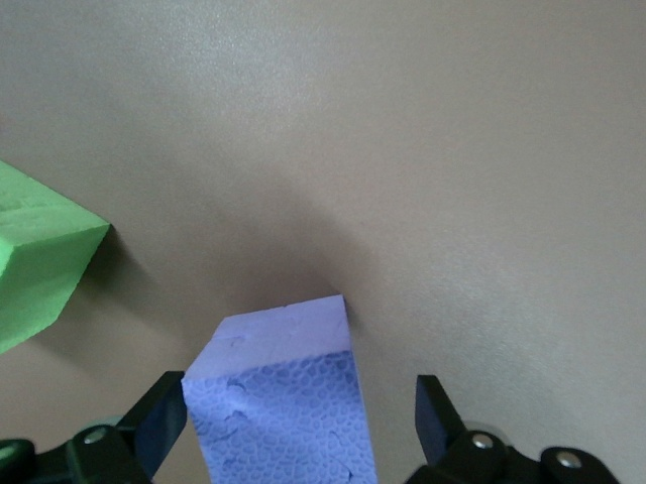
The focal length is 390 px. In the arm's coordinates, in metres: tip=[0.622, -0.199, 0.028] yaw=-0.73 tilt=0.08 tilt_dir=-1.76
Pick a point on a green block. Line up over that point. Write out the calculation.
Green block: at (50, 237)
Spot straight below the gripper: (301, 394)
Error right in the picture: about -0.087 m
Error up in the picture: about 0.070 m
Picture right, in the arm's axes = (cos(yaw), sin(yaw)) = (cos(-0.73), sin(-0.73)) = (0.745, -0.667)
Picture up, in the arm's axes = (-sin(yaw), cos(yaw)) = (0.667, 0.745)
Move = error right * picture right + error up * picture up = -0.087 * (0.745, -0.667) + 0.070 * (0.667, 0.745) = (-0.018, 0.110) m
Goal = tip + move = (0.622, -0.199) + (-0.018, 0.110) = (0.604, -0.089) m
Distance to move = sqrt((-0.018)^2 + 0.110^2) = 0.111 m
Lined up to begin with (within 0.02 m)? 0.111 >= 0.02, so no
